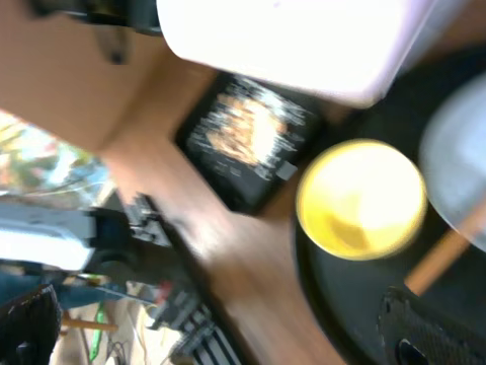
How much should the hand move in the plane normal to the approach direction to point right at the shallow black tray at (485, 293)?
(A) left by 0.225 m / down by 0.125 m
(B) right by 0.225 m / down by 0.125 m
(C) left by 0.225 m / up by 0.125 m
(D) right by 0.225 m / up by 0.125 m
B

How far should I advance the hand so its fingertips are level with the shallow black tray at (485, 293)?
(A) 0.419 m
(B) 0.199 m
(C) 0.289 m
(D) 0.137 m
D

